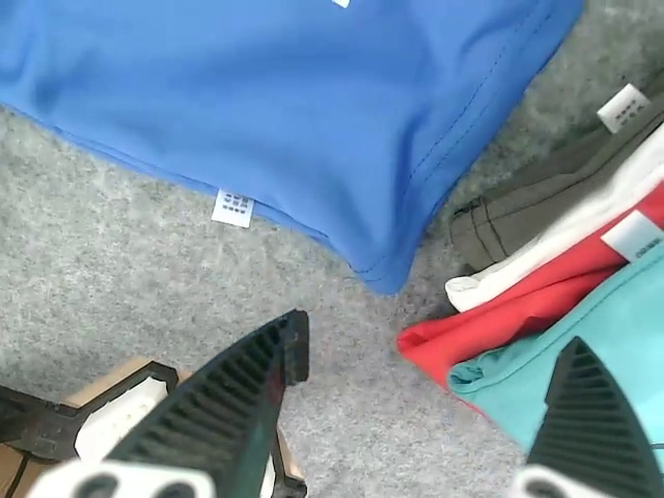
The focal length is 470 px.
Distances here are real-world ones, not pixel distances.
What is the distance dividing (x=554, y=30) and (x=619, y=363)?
117 mm

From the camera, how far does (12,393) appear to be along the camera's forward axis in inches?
9.96

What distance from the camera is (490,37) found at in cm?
16.2

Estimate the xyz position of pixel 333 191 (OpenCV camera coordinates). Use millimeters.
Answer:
(-3, -22, 177)

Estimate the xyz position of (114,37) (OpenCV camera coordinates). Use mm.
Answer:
(-80, -75, 165)

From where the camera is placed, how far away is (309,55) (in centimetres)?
16.9

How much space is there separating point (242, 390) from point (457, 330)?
12.1 cm

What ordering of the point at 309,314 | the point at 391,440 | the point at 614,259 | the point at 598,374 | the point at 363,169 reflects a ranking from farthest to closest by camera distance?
the point at 391,440
the point at 309,314
the point at 363,169
the point at 614,259
the point at 598,374

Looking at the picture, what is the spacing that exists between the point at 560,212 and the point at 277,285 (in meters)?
0.13

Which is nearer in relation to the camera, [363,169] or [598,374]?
[598,374]

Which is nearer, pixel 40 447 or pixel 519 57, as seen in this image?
pixel 519 57

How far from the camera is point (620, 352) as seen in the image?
160 millimetres

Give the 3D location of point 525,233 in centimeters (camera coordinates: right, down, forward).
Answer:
(7.2, -0.6, 18.5)

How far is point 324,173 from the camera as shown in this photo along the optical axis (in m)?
0.18

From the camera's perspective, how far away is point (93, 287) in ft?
0.74

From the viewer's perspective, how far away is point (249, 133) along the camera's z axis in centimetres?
17.6

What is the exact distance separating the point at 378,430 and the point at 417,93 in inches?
7.23

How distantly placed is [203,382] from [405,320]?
0.484 feet

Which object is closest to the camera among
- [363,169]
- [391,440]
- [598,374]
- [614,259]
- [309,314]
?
[598,374]

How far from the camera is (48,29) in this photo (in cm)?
16.2

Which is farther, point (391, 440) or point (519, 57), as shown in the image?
point (391, 440)

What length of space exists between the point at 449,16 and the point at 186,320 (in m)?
0.18

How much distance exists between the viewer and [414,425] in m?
0.26
